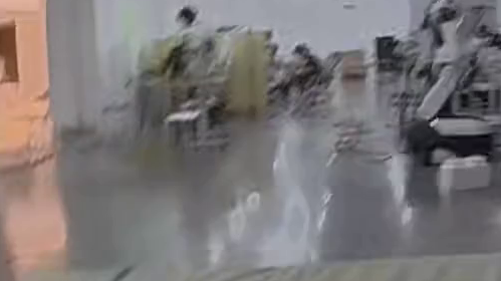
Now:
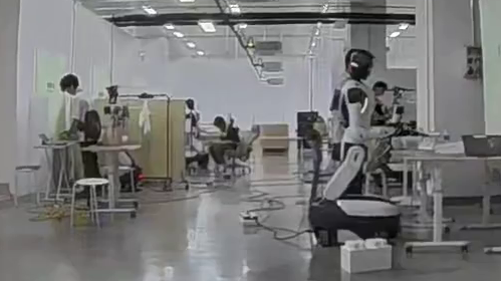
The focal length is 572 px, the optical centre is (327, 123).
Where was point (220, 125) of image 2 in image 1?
[300, 54]
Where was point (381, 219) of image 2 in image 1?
[474, 138]
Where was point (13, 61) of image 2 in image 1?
[91, 5]
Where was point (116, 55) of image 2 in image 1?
out of view
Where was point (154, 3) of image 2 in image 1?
out of view
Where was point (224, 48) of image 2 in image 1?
out of view
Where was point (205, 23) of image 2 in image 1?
out of view
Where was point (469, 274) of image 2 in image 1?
out of view
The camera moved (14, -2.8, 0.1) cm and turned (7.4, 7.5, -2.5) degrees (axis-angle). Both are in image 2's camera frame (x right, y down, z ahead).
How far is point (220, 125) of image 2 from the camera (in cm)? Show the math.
Same point in image 1: (300, 54)
Lens distortion: small
Without the rotation = (300, 54) rotated by (-7.4, -7.5, 2.5) degrees = (226, 125)
Shift in x = 226 - 220 = 6 px, too small to triangulate
Depth ≈ 734.7 cm
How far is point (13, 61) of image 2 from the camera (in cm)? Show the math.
Same point in image 1: (91, 5)
Lens distortion: too large to triangulate
Depth ≈ 640.0 cm
